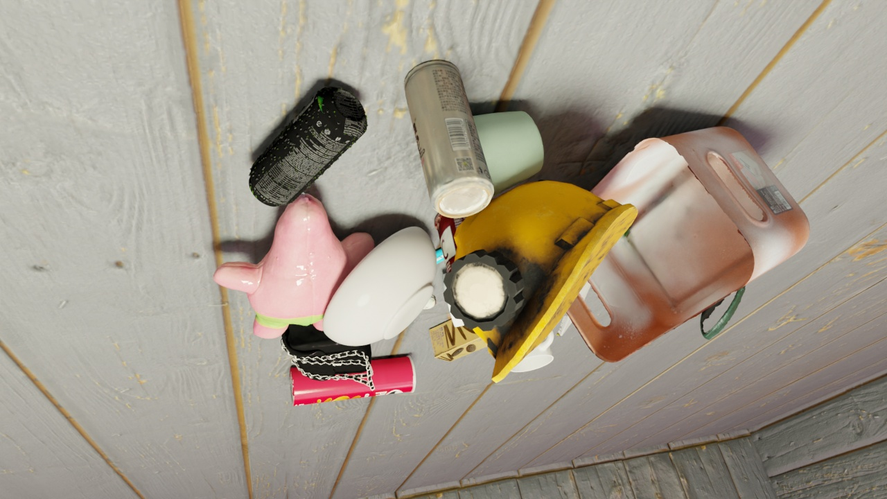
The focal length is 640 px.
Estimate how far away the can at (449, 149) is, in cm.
54.8
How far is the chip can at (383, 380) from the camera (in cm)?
116.2
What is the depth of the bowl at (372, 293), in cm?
78.5
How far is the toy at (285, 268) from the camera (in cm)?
74.0
